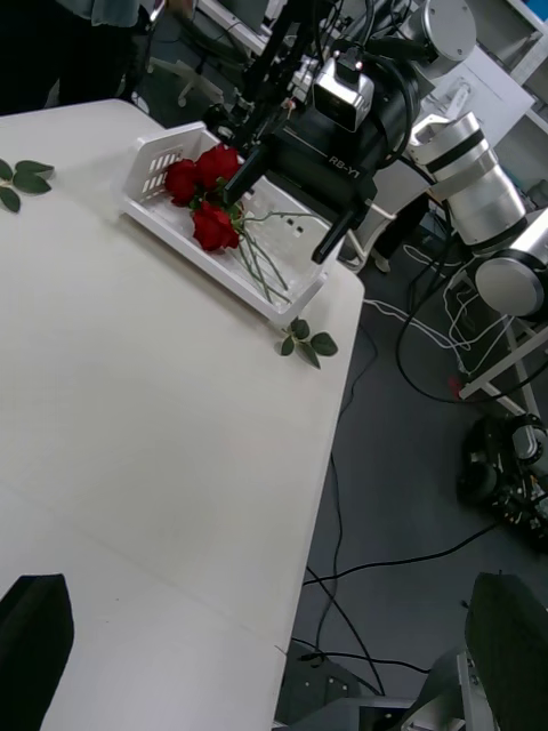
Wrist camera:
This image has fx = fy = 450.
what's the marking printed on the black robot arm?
RB-Y1
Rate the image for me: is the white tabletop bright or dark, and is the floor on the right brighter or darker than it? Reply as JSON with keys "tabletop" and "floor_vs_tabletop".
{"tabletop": "bright", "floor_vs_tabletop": "darker"}
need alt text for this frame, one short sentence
A black robot gripper reaches over a white basket of red roses on a white table.
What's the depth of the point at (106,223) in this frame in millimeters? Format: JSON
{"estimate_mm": 708}
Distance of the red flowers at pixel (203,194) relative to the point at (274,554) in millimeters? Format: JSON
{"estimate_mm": 634}
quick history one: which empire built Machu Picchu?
The Inca Empire
